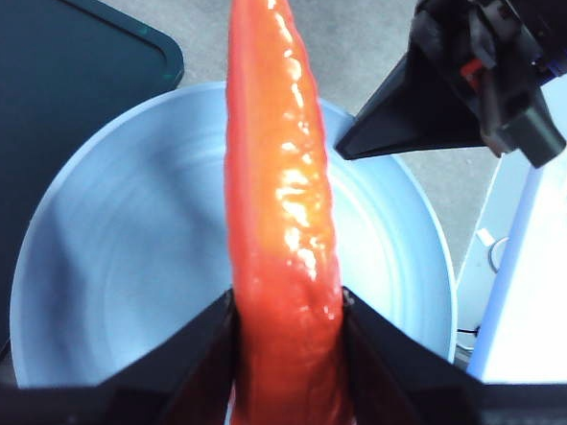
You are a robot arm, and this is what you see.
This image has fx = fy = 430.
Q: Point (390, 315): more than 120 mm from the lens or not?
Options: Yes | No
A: Yes
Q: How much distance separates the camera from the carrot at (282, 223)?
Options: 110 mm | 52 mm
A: 110 mm
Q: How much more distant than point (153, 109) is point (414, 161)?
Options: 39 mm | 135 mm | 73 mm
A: 135 mm
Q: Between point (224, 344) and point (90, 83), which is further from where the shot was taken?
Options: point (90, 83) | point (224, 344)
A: point (90, 83)
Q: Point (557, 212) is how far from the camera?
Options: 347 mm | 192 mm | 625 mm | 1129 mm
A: 347 mm
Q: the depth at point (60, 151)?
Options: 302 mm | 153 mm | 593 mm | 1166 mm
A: 302 mm
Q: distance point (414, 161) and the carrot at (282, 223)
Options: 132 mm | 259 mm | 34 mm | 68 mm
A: 259 mm
